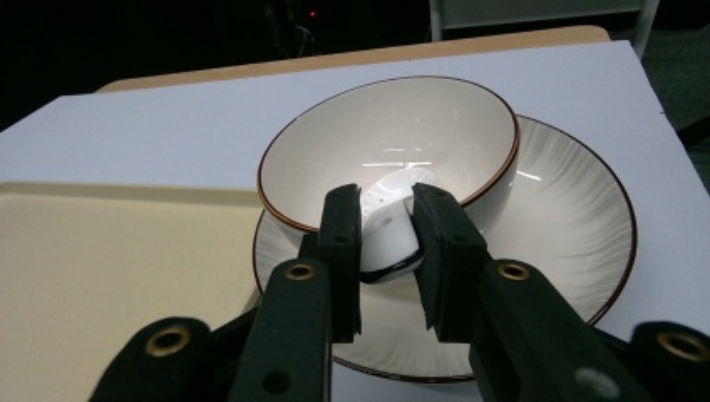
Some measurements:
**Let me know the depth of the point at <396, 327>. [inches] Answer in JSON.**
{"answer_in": 6.6}

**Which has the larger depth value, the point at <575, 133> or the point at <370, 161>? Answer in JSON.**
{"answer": "point at <575, 133>"}

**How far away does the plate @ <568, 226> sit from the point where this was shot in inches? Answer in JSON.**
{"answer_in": 6.9}

